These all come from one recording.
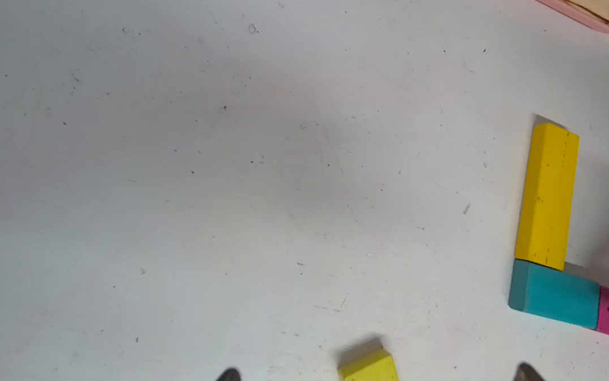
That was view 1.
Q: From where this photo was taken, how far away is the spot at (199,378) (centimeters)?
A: 20.8
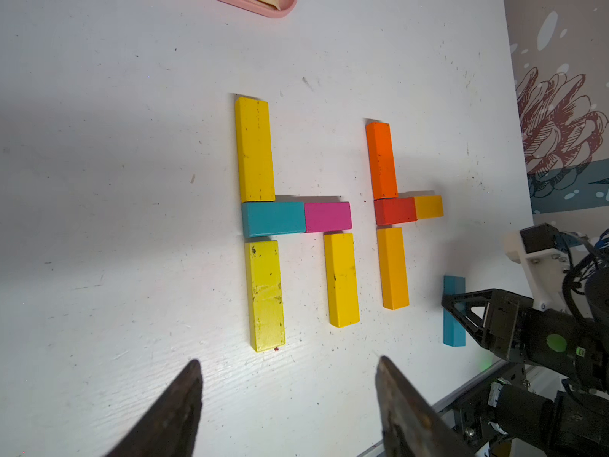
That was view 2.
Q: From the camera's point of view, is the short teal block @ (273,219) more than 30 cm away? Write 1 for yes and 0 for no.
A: 0
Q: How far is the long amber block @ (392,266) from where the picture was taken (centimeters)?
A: 31.4
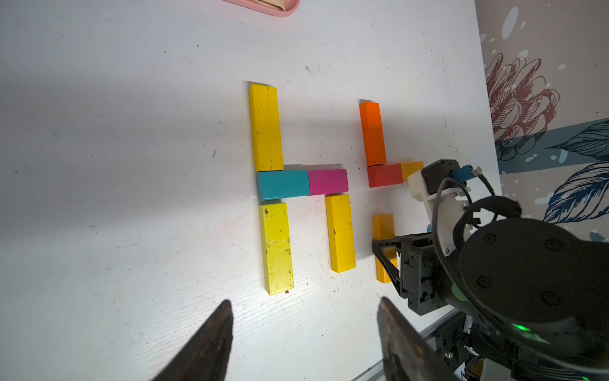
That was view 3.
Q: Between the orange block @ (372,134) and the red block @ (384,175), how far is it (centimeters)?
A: 6.0
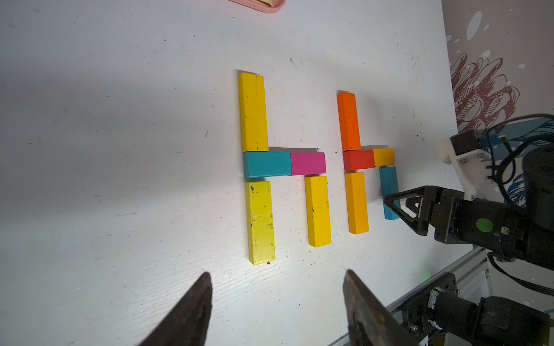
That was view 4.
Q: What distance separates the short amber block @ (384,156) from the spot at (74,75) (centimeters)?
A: 41.9
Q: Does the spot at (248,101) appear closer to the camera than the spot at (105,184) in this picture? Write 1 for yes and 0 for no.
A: 0
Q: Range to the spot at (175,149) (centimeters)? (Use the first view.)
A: 21.5
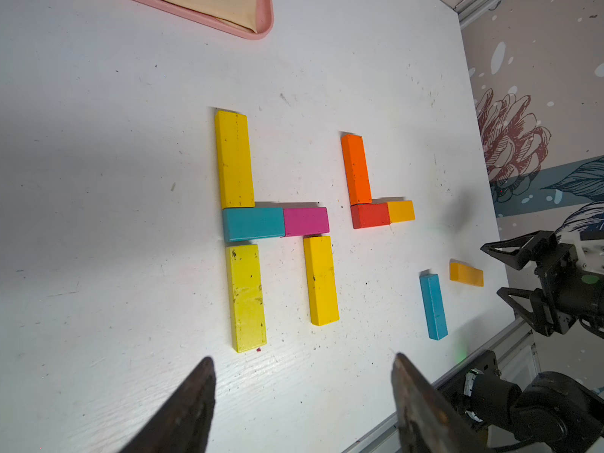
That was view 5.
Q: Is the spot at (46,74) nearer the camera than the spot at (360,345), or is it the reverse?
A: spot at (46,74)
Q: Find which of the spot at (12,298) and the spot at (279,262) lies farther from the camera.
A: spot at (279,262)
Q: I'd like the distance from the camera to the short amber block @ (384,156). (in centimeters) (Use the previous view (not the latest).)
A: 35.1
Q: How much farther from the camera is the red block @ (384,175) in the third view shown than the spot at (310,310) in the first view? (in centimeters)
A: 9.8
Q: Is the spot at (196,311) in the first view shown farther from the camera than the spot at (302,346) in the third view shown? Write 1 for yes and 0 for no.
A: 0
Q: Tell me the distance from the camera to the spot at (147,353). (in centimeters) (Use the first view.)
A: 20.6
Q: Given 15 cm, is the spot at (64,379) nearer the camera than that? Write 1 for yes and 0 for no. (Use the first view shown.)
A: 0
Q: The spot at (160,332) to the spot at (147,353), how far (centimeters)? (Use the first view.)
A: 1.0
